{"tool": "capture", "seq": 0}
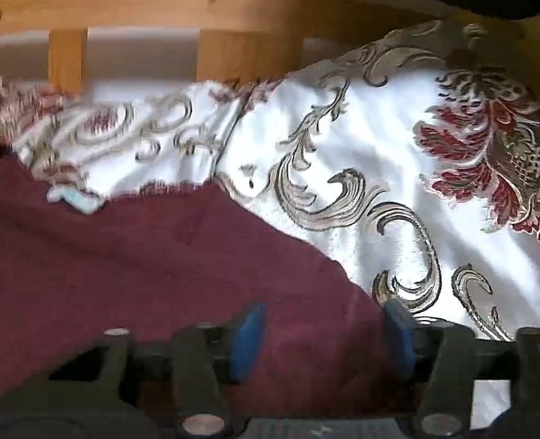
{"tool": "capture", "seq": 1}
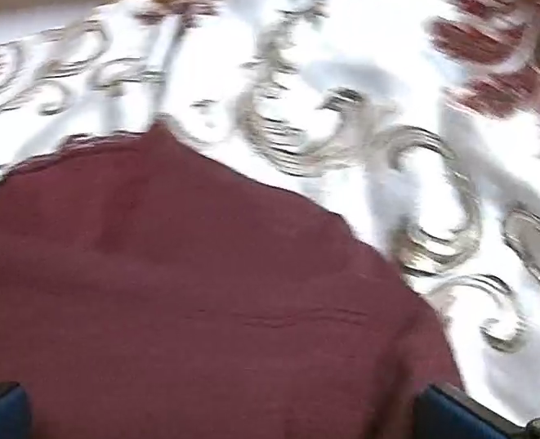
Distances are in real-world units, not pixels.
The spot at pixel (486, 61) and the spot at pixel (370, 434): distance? 19.5 centimeters
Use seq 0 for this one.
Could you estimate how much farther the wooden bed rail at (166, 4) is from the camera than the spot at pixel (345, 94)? 7.2 centimeters
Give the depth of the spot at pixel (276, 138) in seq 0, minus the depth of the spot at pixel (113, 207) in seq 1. 6.9 centimeters
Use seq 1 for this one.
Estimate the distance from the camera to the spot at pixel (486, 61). 28.3 centimeters
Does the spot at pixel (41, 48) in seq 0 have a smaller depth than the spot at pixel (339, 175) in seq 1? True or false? false
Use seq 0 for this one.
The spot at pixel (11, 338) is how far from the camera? 19.2 centimeters
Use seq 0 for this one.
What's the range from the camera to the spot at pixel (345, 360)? 18.2 centimeters
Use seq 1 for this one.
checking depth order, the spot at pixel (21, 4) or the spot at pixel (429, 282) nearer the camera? the spot at pixel (429, 282)
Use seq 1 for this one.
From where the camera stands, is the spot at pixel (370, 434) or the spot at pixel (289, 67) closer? the spot at pixel (370, 434)
